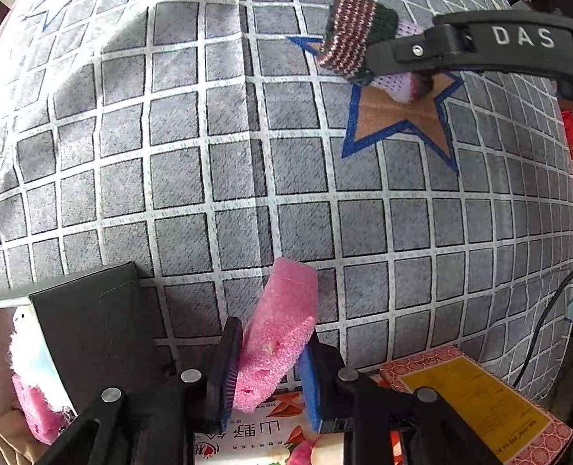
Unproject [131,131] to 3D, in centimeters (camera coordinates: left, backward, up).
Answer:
(10.8, -15.8, 7.5)

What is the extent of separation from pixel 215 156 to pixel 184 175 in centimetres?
2.4

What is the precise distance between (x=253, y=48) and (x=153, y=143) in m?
0.102

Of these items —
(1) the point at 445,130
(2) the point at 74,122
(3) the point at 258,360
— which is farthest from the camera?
(1) the point at 445,130

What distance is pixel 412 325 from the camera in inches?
7.25

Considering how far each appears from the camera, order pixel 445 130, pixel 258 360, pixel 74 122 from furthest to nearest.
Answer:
pixel 445 130
pixel 74 122
pixel 258 360

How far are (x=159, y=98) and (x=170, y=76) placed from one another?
0.77 inches

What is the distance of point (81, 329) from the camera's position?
97 mm

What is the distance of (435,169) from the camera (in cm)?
18.3

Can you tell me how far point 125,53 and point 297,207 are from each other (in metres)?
0.192

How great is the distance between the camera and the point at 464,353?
0.628 ft

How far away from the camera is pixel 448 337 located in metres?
0.189

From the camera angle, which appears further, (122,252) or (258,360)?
(122,252)

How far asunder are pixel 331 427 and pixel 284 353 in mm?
38

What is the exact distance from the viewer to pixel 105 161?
0.513 ft

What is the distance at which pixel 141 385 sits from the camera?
133 millimetres

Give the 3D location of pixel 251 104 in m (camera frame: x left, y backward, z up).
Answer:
(0.023, -0.168, 0.089)

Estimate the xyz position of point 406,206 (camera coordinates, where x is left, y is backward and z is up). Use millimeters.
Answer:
(-88, -181, 20)

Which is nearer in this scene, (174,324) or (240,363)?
(240,363)

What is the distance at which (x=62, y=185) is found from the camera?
0.499 feet

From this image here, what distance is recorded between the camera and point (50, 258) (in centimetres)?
15.3

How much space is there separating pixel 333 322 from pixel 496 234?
0.176 meters
